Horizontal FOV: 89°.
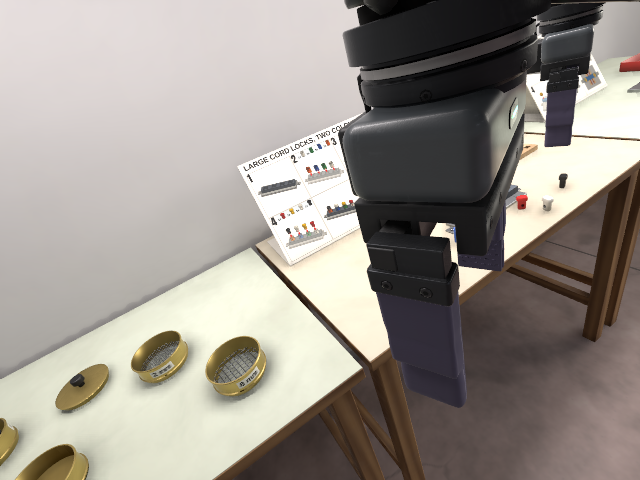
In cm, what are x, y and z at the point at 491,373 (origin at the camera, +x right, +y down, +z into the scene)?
(67.5, 52.5, 128.7)

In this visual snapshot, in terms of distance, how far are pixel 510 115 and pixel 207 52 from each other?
90.3 centimetres

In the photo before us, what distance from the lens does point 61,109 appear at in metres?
0.728

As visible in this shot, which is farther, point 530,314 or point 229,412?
point 530,314

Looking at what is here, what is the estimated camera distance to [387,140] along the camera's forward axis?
10.8 cm

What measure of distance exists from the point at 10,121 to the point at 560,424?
173.1 cm

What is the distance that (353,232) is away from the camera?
37.08 inches

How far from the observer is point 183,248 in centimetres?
96.0

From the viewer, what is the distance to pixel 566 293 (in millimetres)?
1287

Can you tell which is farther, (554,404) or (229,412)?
(554,404)

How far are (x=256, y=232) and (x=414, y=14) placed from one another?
3.256ft

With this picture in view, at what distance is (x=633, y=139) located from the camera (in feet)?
3.111

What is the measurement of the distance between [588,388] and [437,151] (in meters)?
1.489

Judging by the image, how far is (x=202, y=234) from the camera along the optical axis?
974 millimetres

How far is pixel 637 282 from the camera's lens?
1.445m

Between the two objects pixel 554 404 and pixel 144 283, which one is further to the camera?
pixel 554 404

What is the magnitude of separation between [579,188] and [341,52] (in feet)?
2.480

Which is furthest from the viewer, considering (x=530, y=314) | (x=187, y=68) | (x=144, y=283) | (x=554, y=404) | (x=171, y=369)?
(x=530, y=314)

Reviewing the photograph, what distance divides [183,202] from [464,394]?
2.972 feet

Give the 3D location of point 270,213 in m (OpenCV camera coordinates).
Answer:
(-0.133, -0.071, 0.881)

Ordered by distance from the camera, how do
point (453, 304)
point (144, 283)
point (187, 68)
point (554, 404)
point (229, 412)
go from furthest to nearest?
point (554, 404) → point (144, 283) → point (187, 68) → point (229, 412) → point (453, 304)

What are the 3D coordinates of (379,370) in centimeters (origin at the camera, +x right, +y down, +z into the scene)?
(11.6, 25.4, 63.6)

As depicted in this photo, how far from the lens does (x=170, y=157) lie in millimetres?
865
